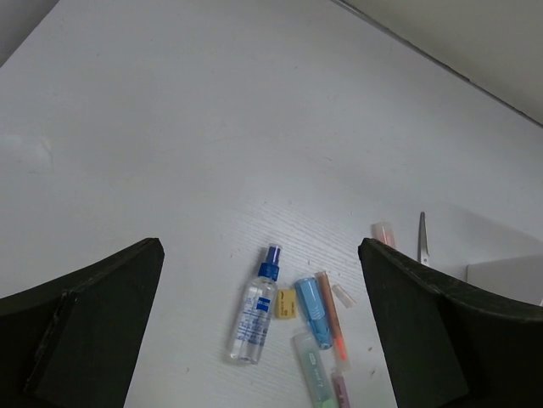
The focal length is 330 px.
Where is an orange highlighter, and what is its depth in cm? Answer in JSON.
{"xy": [344, 365], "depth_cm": 39.4}
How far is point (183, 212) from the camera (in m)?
0.39
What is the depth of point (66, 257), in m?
0.34
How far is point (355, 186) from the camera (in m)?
0.47
